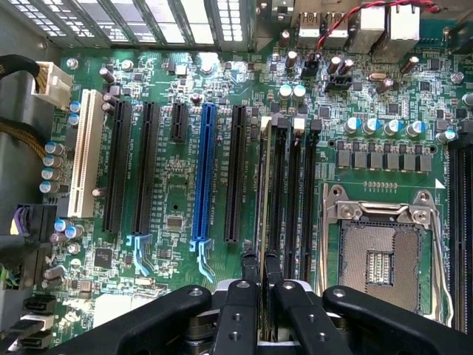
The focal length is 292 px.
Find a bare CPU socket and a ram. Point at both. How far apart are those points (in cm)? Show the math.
Bare CPU socket: pixel (384, 258), depth ≈ 18.5 cm
Ram: pixel (262, 192), depth ≈ 19.3 cm
Offset across the image ≈ 8.8 cm
Depth offset = 19.3 − 18.5 = 0.8 cm
Straight-line distance = √(offset across the image² + depth offset²) = √(8.8² + 0.8²) = 8.8 cm
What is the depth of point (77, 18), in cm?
18.1
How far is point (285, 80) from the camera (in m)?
0.203
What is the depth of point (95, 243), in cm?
20.0
